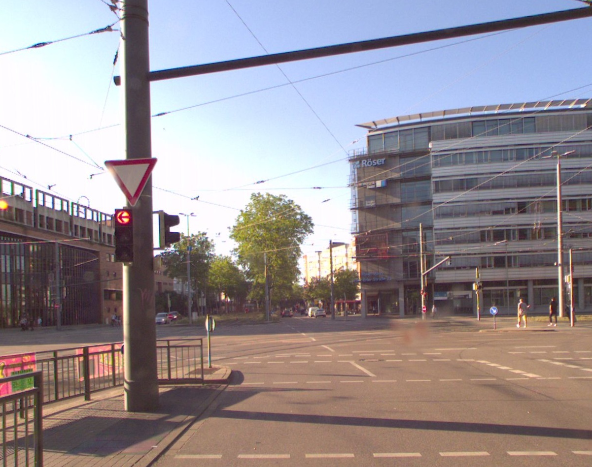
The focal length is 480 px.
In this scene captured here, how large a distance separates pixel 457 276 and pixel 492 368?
5006 centimetres

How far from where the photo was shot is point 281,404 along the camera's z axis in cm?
757

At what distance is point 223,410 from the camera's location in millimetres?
7164

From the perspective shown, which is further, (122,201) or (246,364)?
(246,364)

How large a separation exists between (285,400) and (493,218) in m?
57.4

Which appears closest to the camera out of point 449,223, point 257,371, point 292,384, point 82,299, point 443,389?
point 443,389

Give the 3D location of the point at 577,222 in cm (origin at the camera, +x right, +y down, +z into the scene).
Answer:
(3400, -114, 5822)

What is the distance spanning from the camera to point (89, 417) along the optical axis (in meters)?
6.82

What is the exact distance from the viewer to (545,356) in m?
13.8

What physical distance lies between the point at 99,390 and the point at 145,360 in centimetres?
212

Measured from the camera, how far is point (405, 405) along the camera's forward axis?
23.5 ft

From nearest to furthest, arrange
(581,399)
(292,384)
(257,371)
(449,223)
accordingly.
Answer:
(581,399)
(292,384)
(257,371)
(449,223)

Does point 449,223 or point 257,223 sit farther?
point 257,223

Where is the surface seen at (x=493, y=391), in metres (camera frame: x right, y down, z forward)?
(3.53, 2.79, 8.21)

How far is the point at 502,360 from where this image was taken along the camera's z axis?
1310 centimetres

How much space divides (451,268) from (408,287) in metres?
8.68

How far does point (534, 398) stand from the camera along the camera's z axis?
756 cm

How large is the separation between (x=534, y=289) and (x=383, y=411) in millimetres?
58453

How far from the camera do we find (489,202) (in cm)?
5995

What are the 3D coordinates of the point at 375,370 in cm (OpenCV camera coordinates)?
(199, 337, 1151)

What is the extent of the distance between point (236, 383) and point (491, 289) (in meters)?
55.9

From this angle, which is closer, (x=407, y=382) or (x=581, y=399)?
(x=581, y=399)

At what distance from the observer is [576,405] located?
696cm
